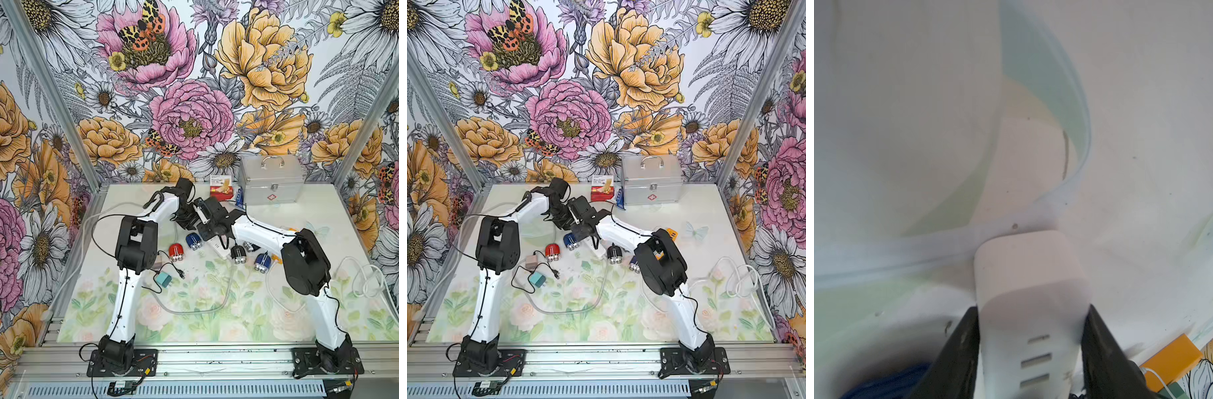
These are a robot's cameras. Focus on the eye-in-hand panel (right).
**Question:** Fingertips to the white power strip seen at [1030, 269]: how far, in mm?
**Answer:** 33 millimetres.

